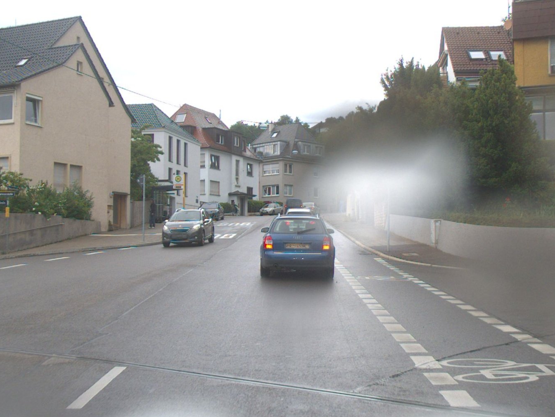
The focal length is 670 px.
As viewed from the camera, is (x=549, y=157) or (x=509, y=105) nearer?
(x=509, y=105)

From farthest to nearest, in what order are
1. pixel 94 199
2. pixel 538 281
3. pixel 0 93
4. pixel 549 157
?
pixel 94 199
pixel 0 93
pixel 549 157
pixel 538 281

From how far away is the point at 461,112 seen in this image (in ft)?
75.3

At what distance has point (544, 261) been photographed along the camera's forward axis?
20.0 metres

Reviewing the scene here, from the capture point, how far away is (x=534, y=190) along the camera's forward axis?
22436 mm

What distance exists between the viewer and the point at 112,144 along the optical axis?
42643 millimetres

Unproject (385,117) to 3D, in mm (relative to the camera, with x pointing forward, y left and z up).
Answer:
(36252, -5932, 4727)

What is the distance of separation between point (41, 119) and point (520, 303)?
2867 centimetres

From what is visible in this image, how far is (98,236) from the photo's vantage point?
119ft

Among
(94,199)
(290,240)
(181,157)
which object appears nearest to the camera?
(290,240)

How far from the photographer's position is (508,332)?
860 cm

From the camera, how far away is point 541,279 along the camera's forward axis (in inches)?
641

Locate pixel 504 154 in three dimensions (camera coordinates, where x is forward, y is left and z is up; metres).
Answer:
(21.37, -7.37, 1.66)

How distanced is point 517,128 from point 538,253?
12.4ft

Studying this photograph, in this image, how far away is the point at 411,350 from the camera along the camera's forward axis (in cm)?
742

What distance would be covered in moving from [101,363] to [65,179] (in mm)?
30649

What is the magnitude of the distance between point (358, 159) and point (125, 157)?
15882 millimetres

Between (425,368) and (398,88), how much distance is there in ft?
100.0

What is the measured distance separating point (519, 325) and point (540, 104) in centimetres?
1870

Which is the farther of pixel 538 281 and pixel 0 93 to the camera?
pixel 0 93

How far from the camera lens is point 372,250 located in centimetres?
2520

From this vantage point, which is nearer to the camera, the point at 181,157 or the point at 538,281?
the point at 538,281

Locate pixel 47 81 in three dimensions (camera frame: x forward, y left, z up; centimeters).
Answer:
(3458, 1171, 614)
